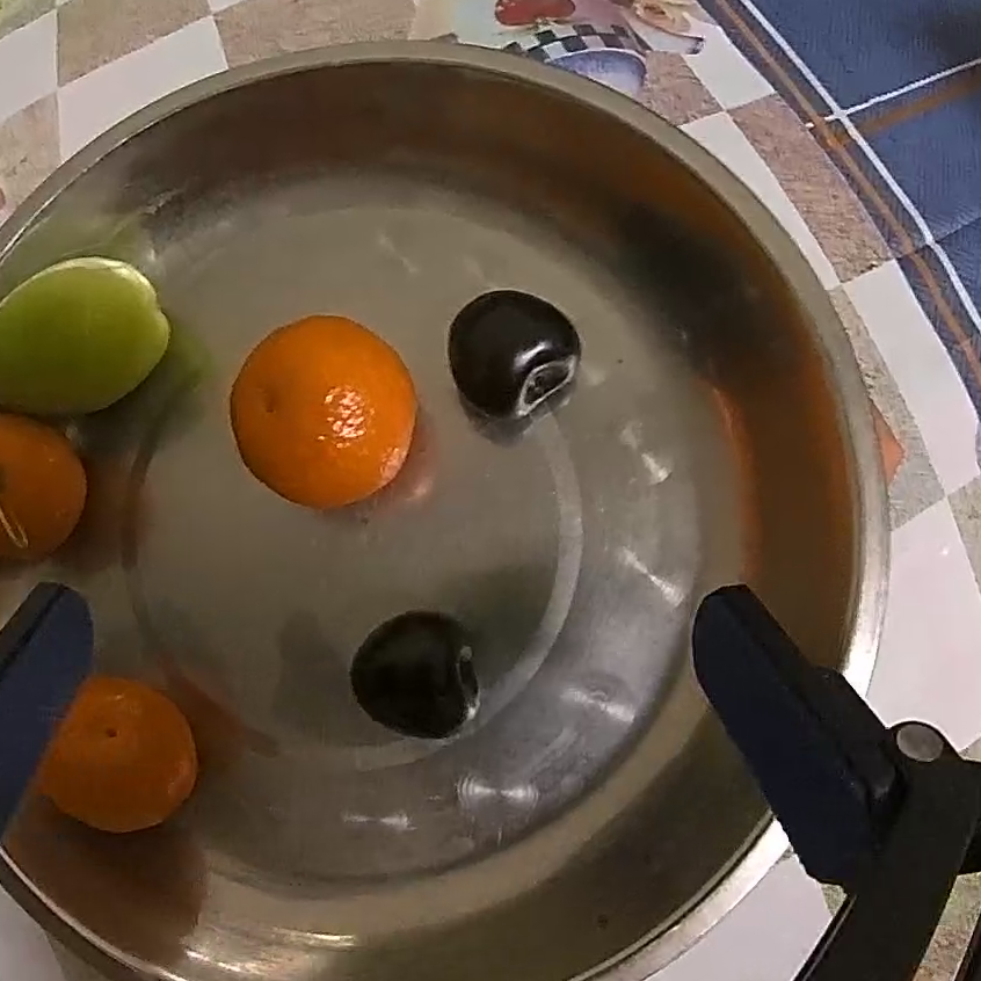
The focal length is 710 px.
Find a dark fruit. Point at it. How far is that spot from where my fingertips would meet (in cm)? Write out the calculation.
Where the fingertips would meet: at (393, 582), depth: about 12.9 cm
Dark fruit: at (516, 346), depth: about 14.7 cm
Ahead = object depth - fingertip depth = 14.7 - 12.9 = 1.8 cm
Right of the fingertips: about 2.6 cm
Down from the fingertips: about -4.5 cm
Total distance = sqrt(ahead^2 + right^2 + down^2) = sqrt(1.8^2 + 2.6^2 + (-4.5)^2) = 5.5 cm
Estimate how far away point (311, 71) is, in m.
0.17
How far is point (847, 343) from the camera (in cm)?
12.2
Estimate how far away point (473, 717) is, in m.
0.14
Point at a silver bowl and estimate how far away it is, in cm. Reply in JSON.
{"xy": [355, 889], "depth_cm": 13.4}
